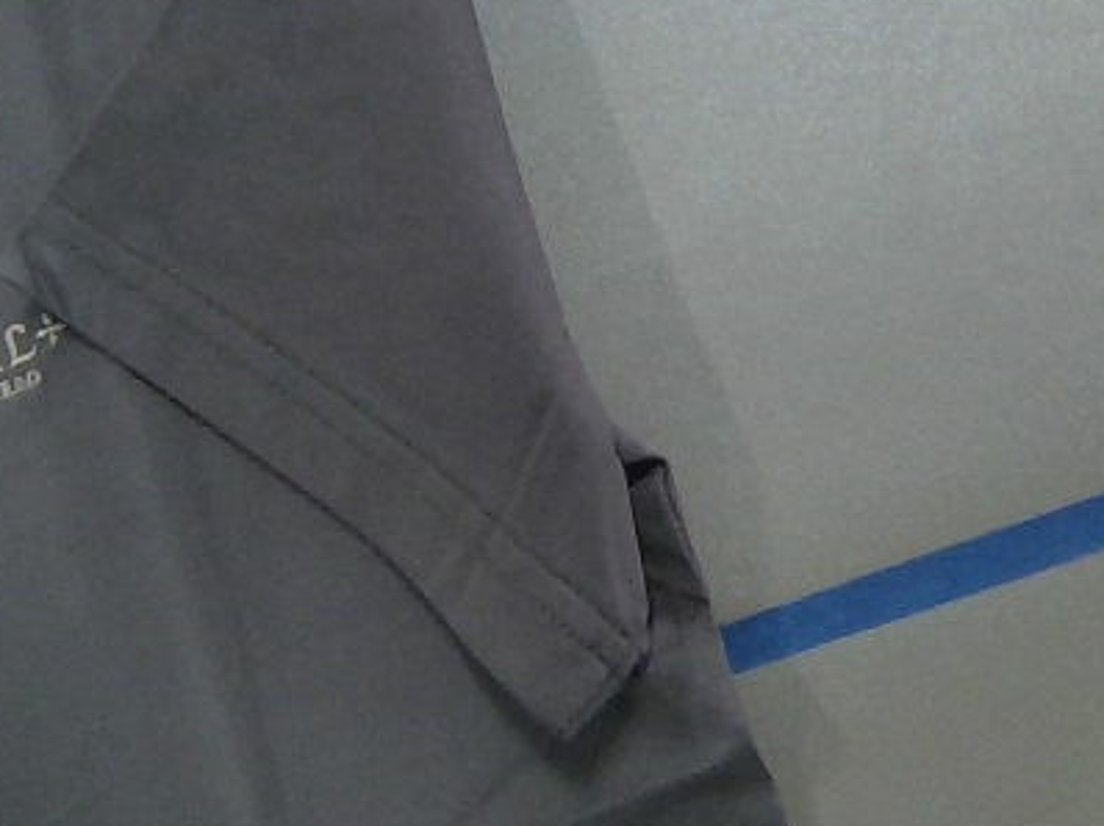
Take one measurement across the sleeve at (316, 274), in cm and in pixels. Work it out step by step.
Physical span ≈ 10.6 cm
Edges: (89, 342), (530, 211)
Span in the image = √((530 − 89)² + (342 − 211)²) = 460 px
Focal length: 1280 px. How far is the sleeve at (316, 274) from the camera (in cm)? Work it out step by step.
Distance = focal length × physical span / span in the image = 1280 × 10.6 / 460 = 29.5 cm
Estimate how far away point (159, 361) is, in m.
0.288
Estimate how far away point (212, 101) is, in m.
0.295
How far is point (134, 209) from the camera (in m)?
0.294
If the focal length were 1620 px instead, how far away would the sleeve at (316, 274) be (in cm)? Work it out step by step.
Distance = focal length × physical span / span in the image = 1620 × 10.6 / 460 = 37.3 cm
